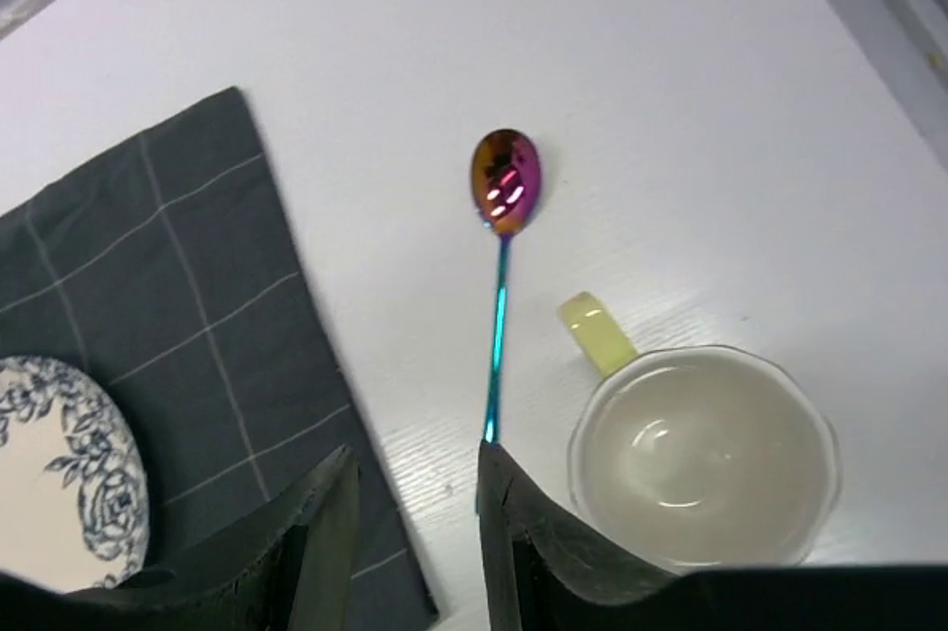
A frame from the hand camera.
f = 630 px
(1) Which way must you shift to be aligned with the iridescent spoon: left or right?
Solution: right
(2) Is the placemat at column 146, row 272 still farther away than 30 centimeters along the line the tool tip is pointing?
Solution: no
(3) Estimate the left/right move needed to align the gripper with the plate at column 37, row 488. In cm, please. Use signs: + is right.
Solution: -26.2
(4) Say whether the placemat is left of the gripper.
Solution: yes
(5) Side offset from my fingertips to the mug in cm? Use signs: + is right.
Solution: +13.6
